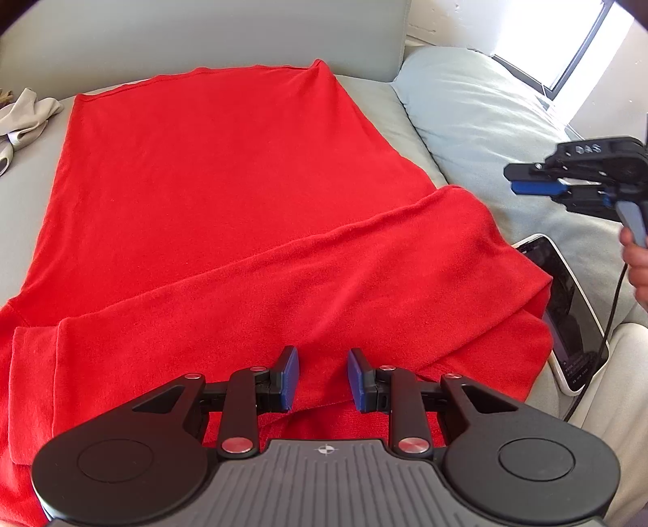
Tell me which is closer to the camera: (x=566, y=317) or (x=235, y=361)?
(x=235, y=361)

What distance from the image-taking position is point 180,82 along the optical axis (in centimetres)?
32.2

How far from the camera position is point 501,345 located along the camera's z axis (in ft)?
0.628

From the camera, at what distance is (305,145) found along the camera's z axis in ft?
0.955

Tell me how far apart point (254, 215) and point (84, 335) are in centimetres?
15.2

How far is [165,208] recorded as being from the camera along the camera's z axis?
0.212m

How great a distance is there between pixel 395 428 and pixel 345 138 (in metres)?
0.319

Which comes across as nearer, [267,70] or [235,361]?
[235,361]

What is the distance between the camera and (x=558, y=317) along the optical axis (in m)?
0.232

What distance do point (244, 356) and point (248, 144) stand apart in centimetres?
22.1

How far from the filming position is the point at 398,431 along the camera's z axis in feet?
0.215

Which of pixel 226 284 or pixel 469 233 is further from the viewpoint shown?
pixel 469 233

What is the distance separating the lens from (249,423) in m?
0.069

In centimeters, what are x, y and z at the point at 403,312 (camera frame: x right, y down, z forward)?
(4.9, 1.8, 18.8)

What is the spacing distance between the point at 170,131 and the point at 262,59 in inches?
10.12

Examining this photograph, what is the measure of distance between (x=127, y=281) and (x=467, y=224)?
273 mm

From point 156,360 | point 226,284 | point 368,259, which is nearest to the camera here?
point 156,360

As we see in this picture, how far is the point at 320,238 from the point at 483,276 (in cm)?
13.7

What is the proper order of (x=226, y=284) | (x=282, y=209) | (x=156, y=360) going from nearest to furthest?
1. (x=156, y=360)
2. (x=226, y=284)
3. (x=282, y=209)

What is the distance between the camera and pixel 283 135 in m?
0.294

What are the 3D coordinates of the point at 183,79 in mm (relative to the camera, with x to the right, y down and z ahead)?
(-210, -299, 325)

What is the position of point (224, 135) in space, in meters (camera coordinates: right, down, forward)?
(-0.109, -0.157, 0.277)

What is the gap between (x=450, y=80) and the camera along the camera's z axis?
40.4 centimetres
